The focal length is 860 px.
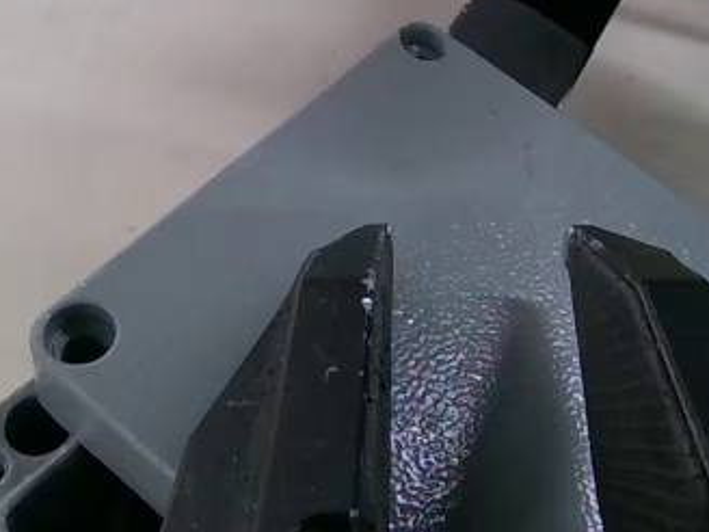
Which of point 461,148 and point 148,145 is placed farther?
point 148,145

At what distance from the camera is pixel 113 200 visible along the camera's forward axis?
6.80 inches

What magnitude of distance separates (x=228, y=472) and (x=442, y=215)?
5.9cm

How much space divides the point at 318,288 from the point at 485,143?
2.07 inches

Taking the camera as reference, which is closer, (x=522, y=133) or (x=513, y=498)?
(x=513, y=498)

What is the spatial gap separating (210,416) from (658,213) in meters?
0.08

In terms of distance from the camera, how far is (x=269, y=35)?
20.3 centimetres

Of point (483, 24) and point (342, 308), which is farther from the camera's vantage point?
point (483, 24)

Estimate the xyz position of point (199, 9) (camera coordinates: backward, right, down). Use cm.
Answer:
(-20.4, -3.7, -6.2)

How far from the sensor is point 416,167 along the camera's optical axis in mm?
119

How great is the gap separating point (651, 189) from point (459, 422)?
0.05m

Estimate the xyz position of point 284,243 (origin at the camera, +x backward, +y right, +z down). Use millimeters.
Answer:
(-110, -9, -3)

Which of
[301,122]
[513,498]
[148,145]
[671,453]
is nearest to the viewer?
[671,453]

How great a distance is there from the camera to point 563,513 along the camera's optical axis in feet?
0.32

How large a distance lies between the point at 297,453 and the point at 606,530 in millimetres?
37

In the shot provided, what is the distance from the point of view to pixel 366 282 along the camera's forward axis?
3.22 inches

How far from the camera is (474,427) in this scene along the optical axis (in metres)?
0.10

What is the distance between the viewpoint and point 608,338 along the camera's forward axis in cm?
8.4

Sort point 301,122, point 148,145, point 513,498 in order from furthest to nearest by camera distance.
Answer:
1. point 148,145
2. point 301,122
3. point 513,498

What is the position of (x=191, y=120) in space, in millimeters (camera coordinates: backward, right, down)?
(-186, -35, -32)

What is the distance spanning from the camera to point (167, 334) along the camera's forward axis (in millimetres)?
101

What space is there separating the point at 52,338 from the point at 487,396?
51 millimetres

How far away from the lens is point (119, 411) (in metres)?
0.10
